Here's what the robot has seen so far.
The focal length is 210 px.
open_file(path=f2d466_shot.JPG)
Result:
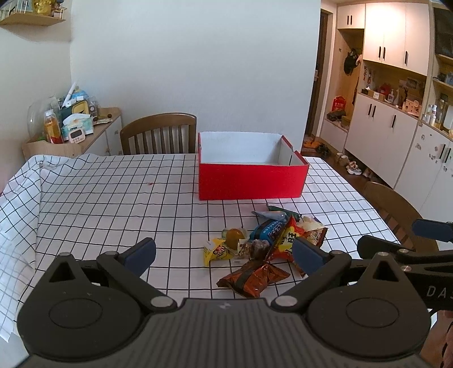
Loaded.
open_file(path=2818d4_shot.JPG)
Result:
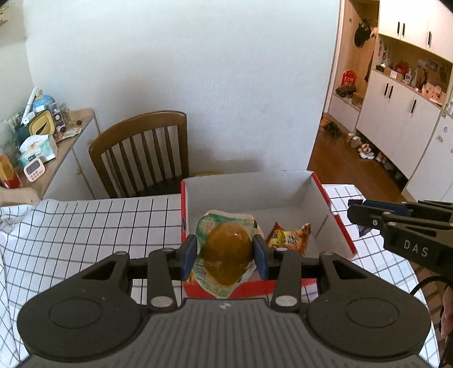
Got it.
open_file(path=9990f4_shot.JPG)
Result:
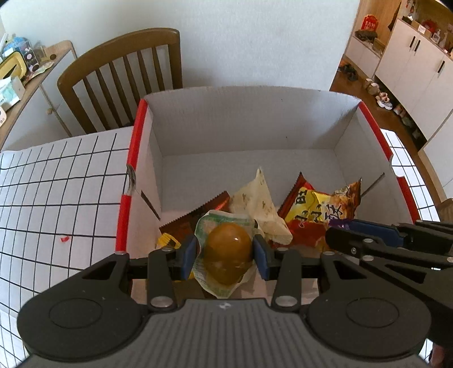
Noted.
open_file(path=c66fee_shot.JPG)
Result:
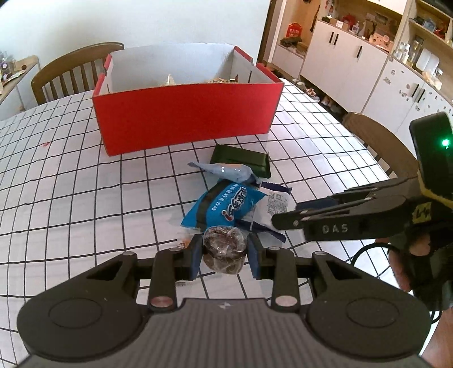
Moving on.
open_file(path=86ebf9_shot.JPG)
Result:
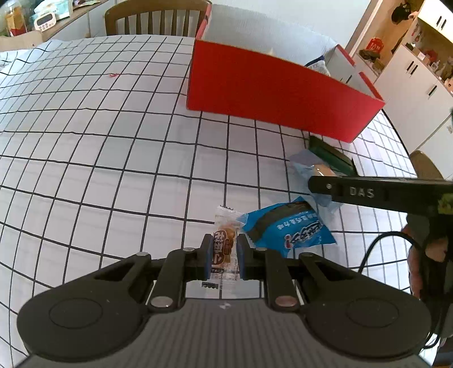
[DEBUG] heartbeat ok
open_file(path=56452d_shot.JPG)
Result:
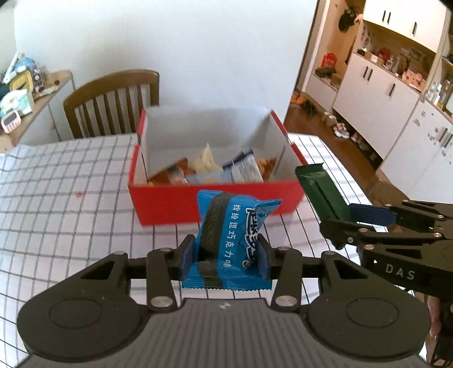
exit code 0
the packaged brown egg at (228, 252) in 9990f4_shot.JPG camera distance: 130 millimetres
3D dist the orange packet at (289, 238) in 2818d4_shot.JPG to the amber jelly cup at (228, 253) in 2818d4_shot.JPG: 257 millimetres
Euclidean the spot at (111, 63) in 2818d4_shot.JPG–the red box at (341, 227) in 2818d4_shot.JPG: 1073 millimetres
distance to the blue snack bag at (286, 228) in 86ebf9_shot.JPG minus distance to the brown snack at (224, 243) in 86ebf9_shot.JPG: 32 millimetres
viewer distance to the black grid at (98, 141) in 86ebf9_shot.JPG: 226 millimetres
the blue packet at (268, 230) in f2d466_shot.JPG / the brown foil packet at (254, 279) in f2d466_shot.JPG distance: 124 millimetres
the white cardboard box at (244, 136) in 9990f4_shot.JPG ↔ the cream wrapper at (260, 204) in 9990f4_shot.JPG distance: 111 millimetres
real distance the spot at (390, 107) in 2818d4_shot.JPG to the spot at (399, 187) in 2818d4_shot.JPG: 845 millimetres
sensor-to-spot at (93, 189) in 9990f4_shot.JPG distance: 272 millimetres
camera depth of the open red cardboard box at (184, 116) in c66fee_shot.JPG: 285 millimetres
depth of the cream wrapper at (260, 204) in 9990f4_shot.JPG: 211 millimetres
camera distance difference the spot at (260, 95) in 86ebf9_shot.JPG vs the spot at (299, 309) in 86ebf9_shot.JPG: 192 millimetres
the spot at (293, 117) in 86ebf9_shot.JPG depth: 280 millimetres
